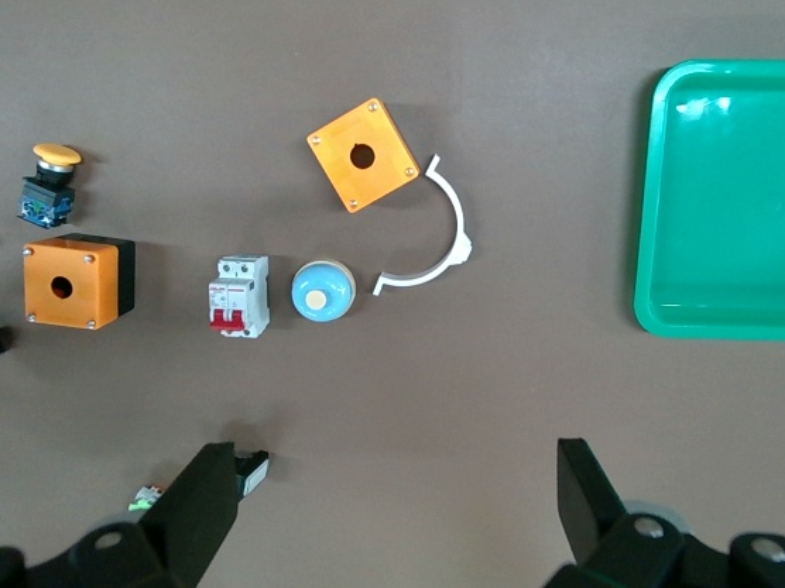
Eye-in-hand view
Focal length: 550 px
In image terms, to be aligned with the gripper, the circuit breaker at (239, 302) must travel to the right.
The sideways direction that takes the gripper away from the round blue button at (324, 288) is right.
